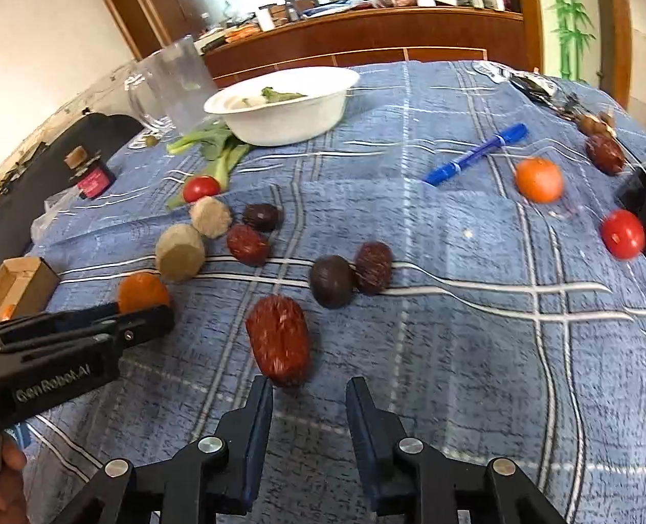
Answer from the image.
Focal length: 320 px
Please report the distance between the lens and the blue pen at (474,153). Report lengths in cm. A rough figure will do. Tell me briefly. Roughly 21cm.
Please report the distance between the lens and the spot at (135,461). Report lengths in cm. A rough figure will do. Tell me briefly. Roughly 12cm.
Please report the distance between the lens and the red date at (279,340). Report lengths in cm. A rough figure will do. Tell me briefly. Roughly 12cm.
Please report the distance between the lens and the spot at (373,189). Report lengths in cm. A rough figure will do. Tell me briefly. Roughly 18cm.
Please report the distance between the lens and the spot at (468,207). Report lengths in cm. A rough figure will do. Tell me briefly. Roughly 16cm.
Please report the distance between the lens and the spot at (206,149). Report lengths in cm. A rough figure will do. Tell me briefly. Roughly 33cm.
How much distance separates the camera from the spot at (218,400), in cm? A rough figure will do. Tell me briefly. The depth is 13cm.
